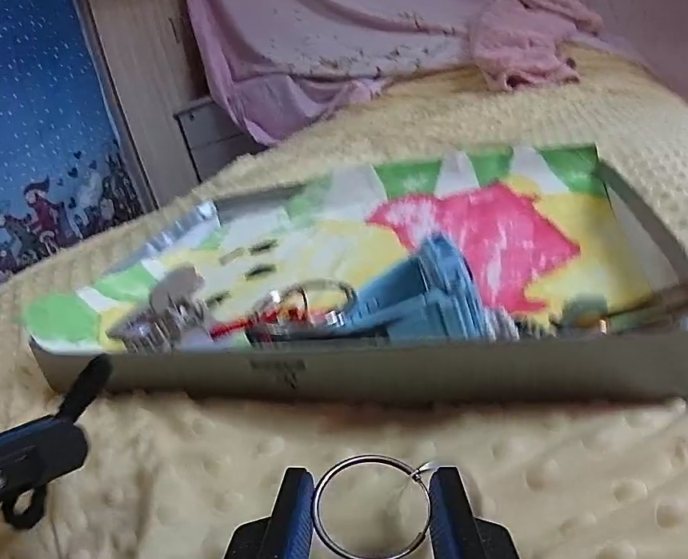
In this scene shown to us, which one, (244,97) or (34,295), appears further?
(244,97)

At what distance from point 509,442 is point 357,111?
102.8cm

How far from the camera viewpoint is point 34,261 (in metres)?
0.943

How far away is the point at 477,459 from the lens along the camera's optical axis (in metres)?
0.143

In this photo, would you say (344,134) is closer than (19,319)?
No

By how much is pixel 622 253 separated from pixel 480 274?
88 mm

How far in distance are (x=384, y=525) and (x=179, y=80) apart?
1671 mm

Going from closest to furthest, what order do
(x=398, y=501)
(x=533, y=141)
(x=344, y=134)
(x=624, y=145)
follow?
(x=398, y=501)
(x=624, y=145)
(x=533, y=141)
(x=344, y=134)

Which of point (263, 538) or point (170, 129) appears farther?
point (170, 129)

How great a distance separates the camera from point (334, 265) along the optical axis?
32.6 centimetres

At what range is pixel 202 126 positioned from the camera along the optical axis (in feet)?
4.892

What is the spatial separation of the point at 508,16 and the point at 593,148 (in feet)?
3.261

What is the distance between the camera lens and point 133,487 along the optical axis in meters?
0.166

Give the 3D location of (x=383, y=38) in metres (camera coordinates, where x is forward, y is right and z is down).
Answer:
(1.295, 0.105, -0.699)

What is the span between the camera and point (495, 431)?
0.501 ft

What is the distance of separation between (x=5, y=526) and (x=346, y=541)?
16.4 cm

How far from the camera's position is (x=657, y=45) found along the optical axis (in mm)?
1109

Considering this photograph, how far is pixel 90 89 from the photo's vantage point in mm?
1122

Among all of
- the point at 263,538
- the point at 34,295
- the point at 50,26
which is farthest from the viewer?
the point at 50,26

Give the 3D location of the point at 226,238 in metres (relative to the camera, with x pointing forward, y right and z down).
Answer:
(0.423, -0.102, -0.037)

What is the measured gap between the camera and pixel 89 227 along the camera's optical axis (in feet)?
3.552

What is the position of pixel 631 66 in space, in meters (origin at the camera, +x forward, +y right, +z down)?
(0.945, 0.661, -0.535)

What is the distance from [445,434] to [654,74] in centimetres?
126.3
